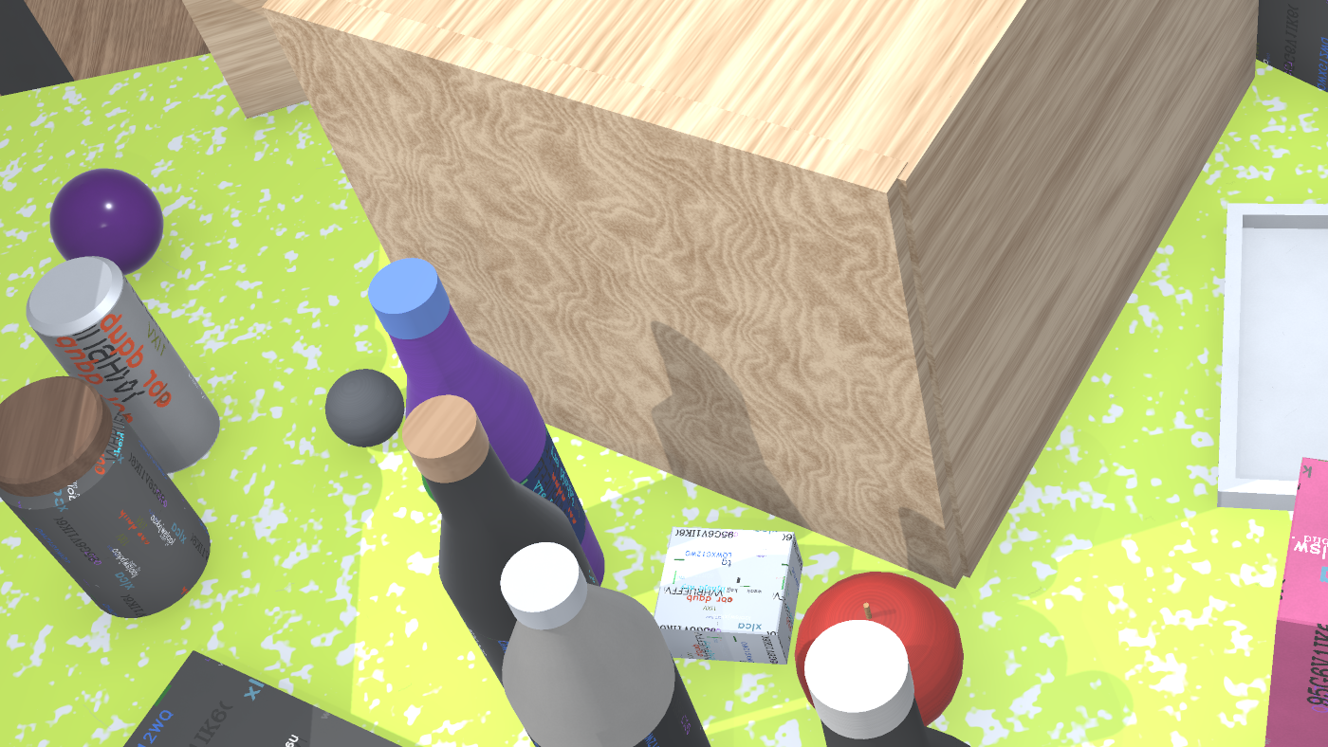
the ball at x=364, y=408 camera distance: 39 inches
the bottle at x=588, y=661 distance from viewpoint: 27 inches
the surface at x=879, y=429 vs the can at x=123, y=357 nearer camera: the surface at x=879, y=429
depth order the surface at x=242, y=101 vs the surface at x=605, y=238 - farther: the surface at x=242, y=101
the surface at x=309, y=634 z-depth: 37 inches
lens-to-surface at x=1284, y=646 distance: 24 inches
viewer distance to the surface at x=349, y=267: 43 inches
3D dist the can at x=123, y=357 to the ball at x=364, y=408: 5 inches
